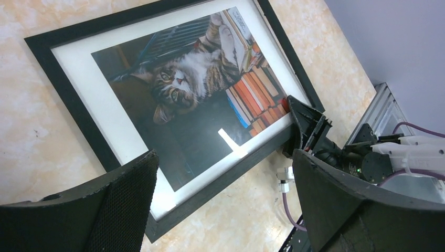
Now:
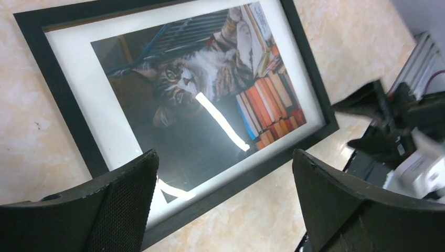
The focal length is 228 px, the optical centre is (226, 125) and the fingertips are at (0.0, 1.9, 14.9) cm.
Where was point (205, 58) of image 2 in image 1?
[194, 59]
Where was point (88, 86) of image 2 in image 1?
[93, 92]
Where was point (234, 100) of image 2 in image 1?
[225, 94]
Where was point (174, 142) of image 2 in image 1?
[174, 136]
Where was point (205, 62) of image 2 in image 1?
[194, 63]
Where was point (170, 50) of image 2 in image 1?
[162, 55]
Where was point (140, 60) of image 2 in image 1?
[137, 65]
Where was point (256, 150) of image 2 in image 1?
[250, 137]
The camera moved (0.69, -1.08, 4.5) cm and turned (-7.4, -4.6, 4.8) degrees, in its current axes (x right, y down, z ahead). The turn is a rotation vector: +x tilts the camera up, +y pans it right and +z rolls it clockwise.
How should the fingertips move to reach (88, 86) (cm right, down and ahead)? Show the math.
In image 1: (93, 92)
Lens distortion: small
Corrected for the turn = (93, 92) rotated by (7.4, 4.6, -4.8) degrees = (110, 74)
Disparity in x = 110 - 88 = 22 px
Pixels from centre = 110 - 226 = -116 px
Depth = (focal length · move right - pixels from centre · move ahead) / disparity = (228 · 0.69 - (-116) · 4.5) / 22 = (157.32 - (-522)) / 22 = 679.32 / 22 = 30.9 cm
Right of the camera ≈ -18.9 cm
Down from the camera ≈ -5.4 cm
From the fingertips = (right, down, depth) - fingertips = (-18.9, -5.4, 30.9) - (0.0, 1.9, 14.9) = (-18.9, -7.3, 16.0) cm
If I closed now, would that point be between the fingertips? no
